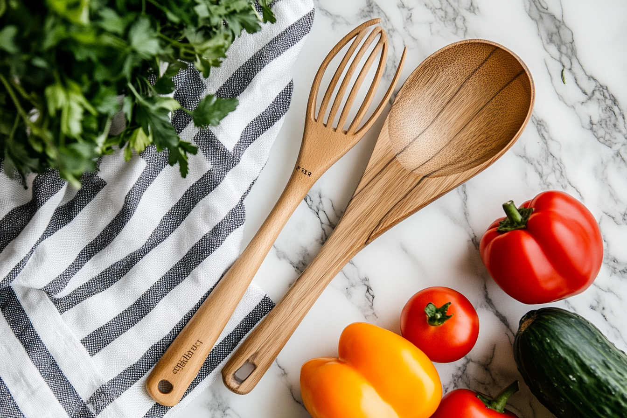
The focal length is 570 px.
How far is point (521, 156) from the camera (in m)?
0.461
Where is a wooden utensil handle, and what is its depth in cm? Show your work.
Pixel: (219, 303)
Endpoints: (155, 399), (306, 177)
Span in the image = √((306 - 155)² + (399 - 177)²) = 268 px
Physical span ≈ 19.1 cm
Distance from the camera = focal length × physical span / span in the image = 570 × 19.1 / 268 = 40.6 cm
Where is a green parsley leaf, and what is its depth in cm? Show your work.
Pixel: (212, 110)
Endpoints: (191, 118), (237, 100)
Span in the image = √((237 - 191)² + (118 - 100)²) = 49 px
Physical span ≈ 3.0 cm
Distance from the camera = focal length × physical span / span in the image = 570 × 3.0 / 49 = 34.9 cm
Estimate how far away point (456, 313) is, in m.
0.417
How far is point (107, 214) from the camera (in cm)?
40.3
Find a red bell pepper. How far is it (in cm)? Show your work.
Pixel: (543, 248)
Endpoints: (484, 262), (599, 235)
Span in the image = √((599 - 484)² + (262 - 235)²) = 118 px
Physical span ≈ 8.7 cm
Distance from the camera = focal length × physical span / span in the image = 570 × 8.7 / 118 = 42.0 cm
